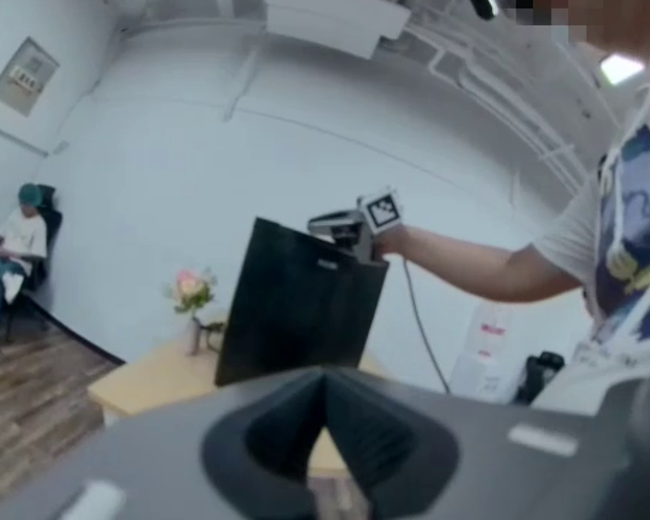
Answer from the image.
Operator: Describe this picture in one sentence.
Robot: In a white-walled room, a person in a patterned top reaches toward a dark boxy object with a handheld device, while someone in a green hat sits in a chair at the far left.
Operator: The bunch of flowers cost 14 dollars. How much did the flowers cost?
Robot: 14 dollars
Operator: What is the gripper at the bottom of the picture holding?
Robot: The gripper at the bottom doesn't appear to be holding anything.
Operator: In terms of distance from the camera, does the point seen at 291,312 exceed the point at 227,300? Yes or no?
Robot: No.
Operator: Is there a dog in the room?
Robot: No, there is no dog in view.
